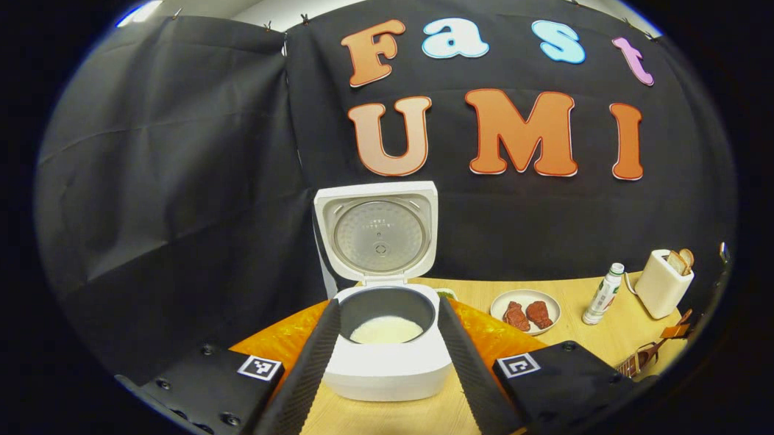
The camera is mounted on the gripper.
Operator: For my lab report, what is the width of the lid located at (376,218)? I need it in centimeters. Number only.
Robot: 23.5
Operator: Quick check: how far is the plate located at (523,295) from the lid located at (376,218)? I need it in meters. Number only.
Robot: 0.503
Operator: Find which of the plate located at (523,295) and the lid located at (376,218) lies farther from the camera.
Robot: plate
